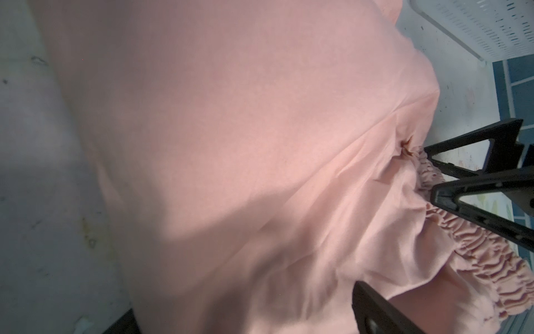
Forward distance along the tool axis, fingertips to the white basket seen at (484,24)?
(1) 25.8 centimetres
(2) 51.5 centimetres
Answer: 1
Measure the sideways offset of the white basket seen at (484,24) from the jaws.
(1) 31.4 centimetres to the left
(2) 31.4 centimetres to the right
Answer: 2
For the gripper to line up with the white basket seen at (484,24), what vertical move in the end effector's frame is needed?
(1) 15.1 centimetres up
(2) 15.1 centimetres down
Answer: 1
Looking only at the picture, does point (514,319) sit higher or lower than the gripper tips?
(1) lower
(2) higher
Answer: 1
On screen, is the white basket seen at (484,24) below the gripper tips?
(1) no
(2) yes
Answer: 1
